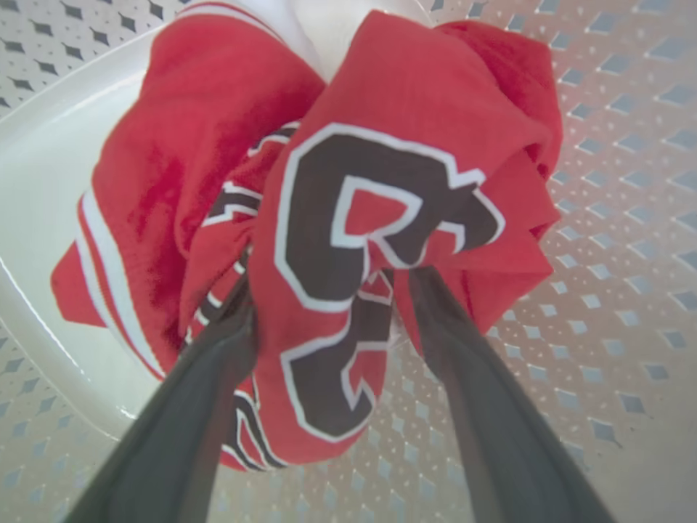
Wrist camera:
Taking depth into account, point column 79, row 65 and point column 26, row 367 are one hundred forty millimetres apart.
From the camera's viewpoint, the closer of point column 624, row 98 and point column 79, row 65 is point column 624, row 98.
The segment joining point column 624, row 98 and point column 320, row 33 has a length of one hundred twenty-nine millimetres.
